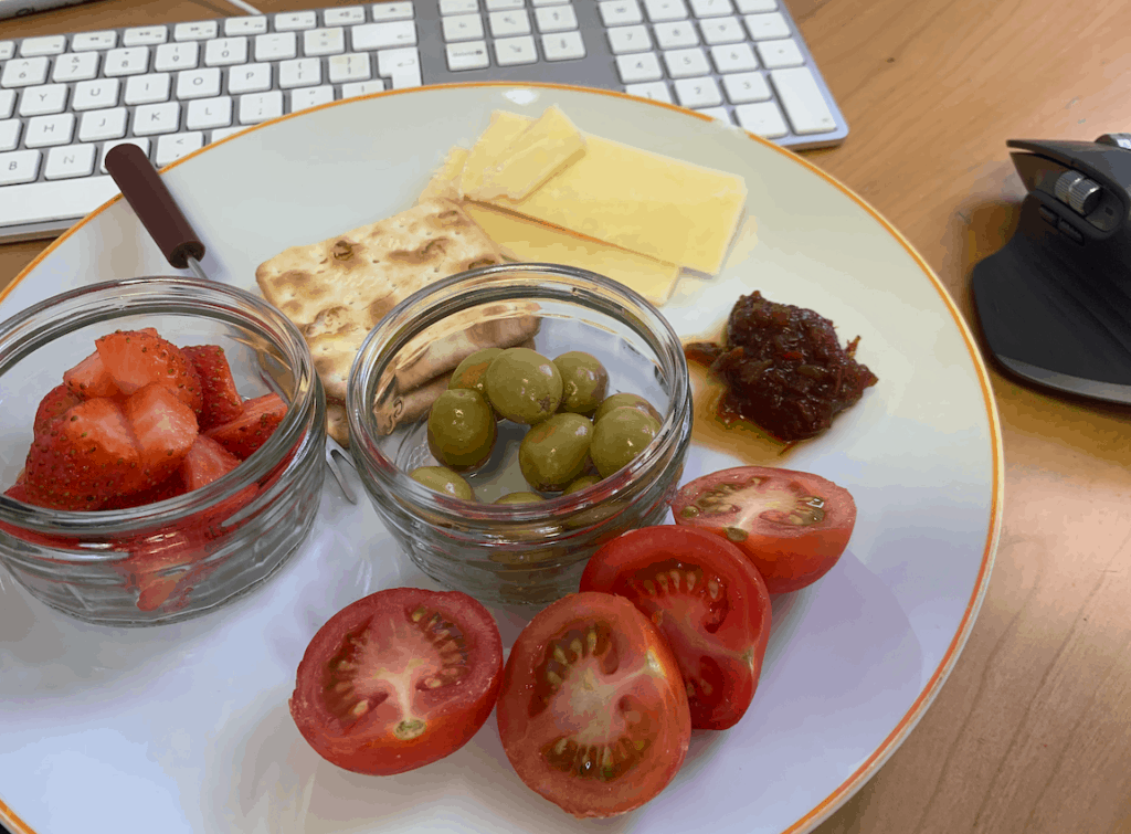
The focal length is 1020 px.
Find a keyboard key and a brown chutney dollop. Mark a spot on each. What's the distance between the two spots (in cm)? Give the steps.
Keyboard key: at (803, 101), depth ~ 40.4 cm
Brown chutney dollop: at (782, 368), depth ~ 30.6 cm
Gap across the image ~ 11.4 cm
Depth gap = 40.4 - 30.6 = 9.8 cm
Total distance = sqrt(gap across the image**2 + depth gap**2) = sqrt(11.4**2 + 9.8**2) = 15.0 cm
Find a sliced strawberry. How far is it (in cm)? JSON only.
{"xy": [84, 457], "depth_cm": 24.7}
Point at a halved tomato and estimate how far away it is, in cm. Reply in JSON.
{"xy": [594, 706], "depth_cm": 22.3}
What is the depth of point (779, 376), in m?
0.303
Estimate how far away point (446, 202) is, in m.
0.358
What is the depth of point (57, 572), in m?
0.247
